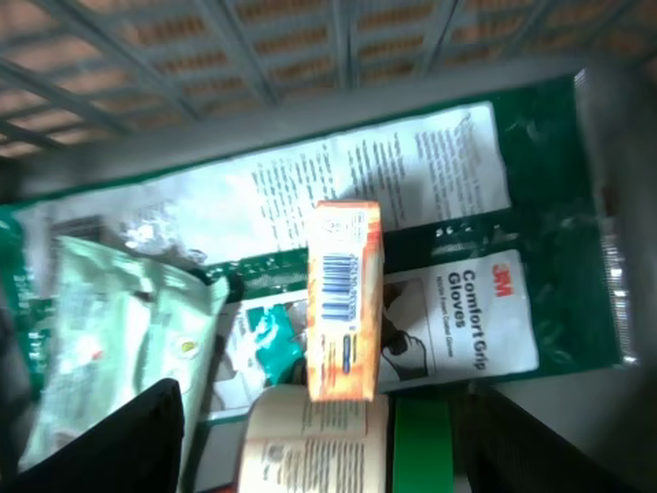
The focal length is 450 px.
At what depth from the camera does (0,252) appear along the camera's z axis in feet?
0.74

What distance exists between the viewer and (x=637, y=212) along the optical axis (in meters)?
0.21

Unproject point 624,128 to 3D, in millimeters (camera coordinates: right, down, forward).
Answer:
(136, -54, 206)

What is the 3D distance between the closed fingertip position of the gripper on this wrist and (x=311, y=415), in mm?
93

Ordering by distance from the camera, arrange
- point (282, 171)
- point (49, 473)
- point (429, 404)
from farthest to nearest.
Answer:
1. point (282, 171)
2. point (429, 404)
3. point (49, 473)

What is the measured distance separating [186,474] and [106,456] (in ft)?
0.65

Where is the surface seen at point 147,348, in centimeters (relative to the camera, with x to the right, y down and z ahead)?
(-8.4, 4.7, 20.3)

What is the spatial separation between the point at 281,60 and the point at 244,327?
12.5cm

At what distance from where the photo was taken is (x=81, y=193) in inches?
8.63

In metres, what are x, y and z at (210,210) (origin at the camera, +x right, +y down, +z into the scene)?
(-0.058, -0.018, 0.217)

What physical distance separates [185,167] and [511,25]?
154 millimetres

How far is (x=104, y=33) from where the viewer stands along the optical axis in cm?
12.6

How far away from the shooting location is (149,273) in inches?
8.07

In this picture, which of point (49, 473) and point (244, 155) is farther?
point (244, 155)

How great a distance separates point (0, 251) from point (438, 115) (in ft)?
0.76

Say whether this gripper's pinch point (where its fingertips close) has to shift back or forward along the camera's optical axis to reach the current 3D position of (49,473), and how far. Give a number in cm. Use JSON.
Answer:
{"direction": "back", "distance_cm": 3.8}

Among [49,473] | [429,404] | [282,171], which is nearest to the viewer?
[49,473]

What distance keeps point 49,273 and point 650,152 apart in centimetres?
29.7

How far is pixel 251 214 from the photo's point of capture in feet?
0.71

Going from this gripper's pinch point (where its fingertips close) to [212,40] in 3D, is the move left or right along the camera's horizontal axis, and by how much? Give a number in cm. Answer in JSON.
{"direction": "left", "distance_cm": 3.4}

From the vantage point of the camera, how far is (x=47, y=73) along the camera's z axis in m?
0.14

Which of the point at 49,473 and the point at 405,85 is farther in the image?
the point at 405,85

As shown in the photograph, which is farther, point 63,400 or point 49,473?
point 63,400

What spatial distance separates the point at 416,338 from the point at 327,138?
10.5cm

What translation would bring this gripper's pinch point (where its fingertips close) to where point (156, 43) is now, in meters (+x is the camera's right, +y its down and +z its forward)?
(-0.050, -0.097, 0.041)

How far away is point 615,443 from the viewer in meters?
0.22

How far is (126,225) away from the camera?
21.8 centimetres
